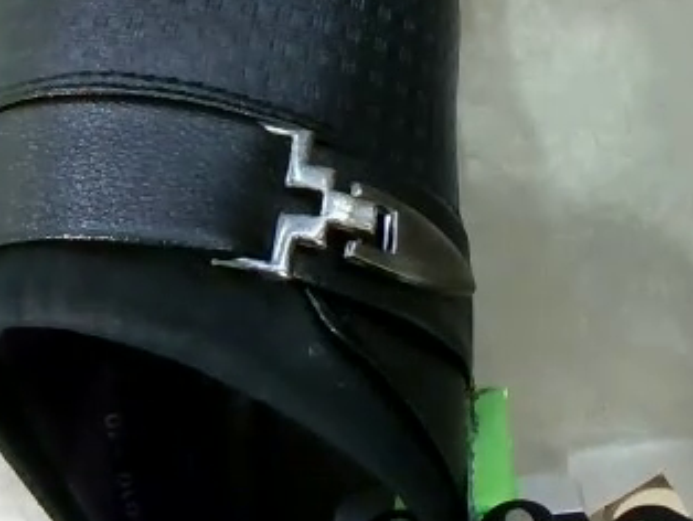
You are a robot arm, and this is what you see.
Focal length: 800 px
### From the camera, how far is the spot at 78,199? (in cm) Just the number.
9.2

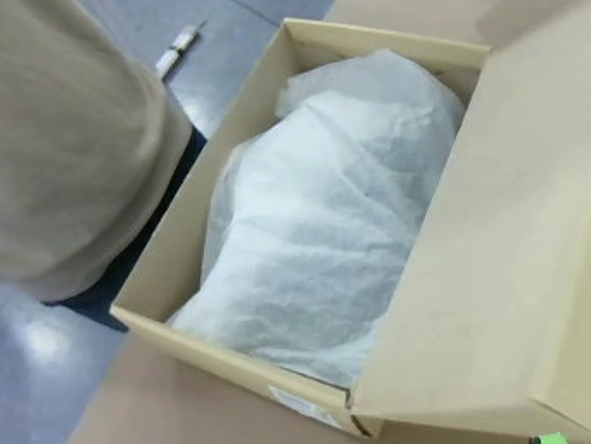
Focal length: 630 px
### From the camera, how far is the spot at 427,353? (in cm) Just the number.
35.0

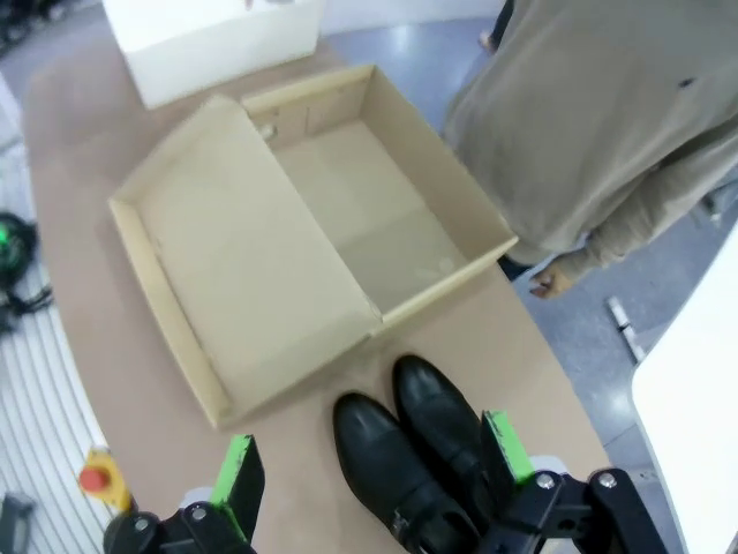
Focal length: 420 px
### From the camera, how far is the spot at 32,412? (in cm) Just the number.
50.7

